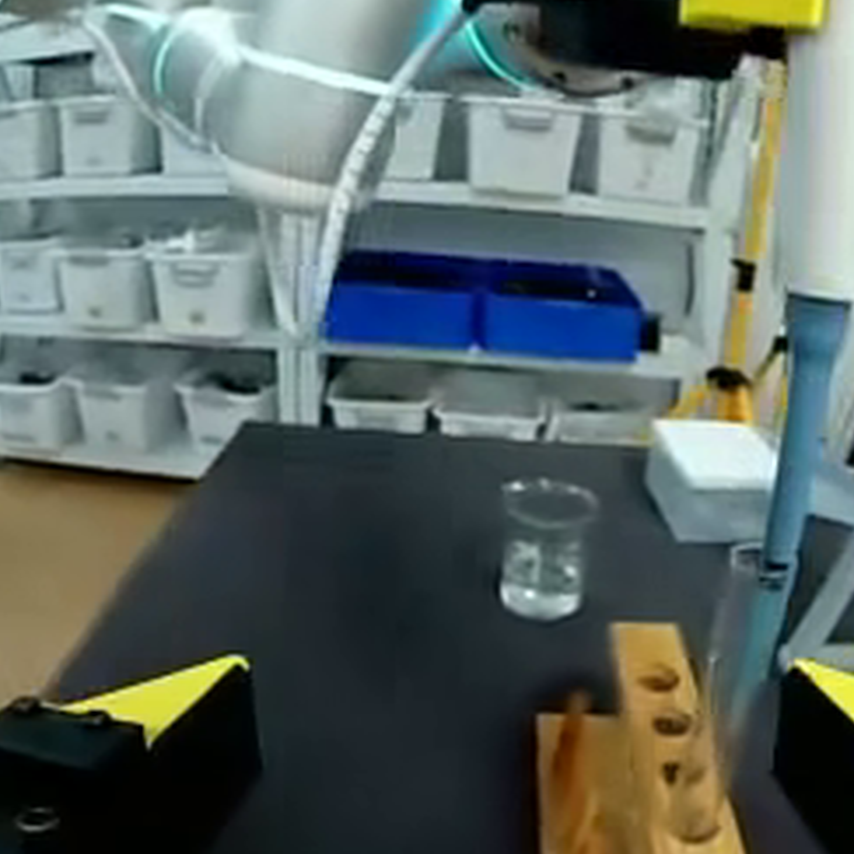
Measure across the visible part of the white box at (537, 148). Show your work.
True size ~ 25.5 cm
Edge pixels: (470, 148), (575, 148)
Size in the image = 575 - 470 = 105 px
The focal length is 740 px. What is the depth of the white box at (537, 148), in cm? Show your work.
Depth = focal length * true size / size in the image = 740 * 25.5 / 105 = 179.7 cm
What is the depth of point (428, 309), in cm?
185.5
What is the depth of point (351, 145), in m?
0.36
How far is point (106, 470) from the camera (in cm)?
218.0
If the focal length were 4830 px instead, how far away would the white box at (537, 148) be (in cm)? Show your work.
Depth = focal length * true size / size in the image = 4830 * 25.5 / 105 = 1173.0 cm
